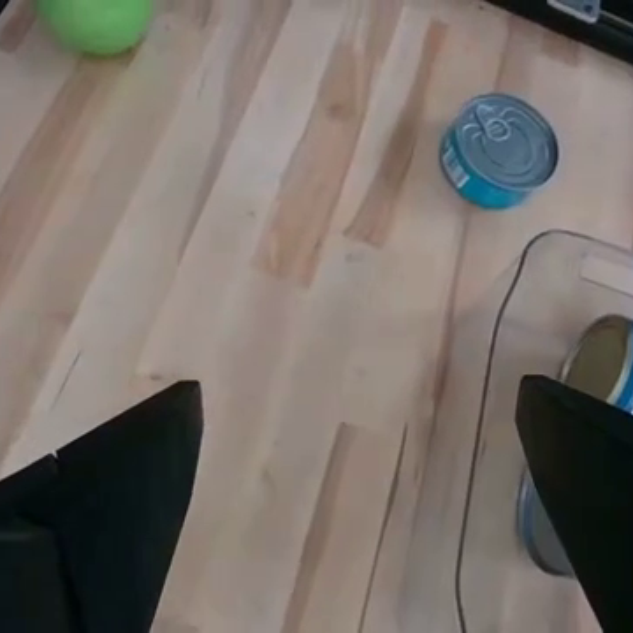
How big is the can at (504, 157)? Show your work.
True size ≈ 8.2 cm
Opposite edges: (458, 112), (536, 189)
Size in the image = √((536 - 458)² + (189 - 112)²) = 110 px
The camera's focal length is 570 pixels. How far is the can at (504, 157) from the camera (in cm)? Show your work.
Distance = focal length · true size / size in the image = 570 · 8.2 / 110 = 42.5 cm
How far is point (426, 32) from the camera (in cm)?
49.3
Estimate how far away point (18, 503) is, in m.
0.061
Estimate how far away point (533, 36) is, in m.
0.520
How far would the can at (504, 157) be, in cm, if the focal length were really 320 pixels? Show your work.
Distance = focal length · true size / size in the image = 320 · 8.2 / 110 = 23.9 cm
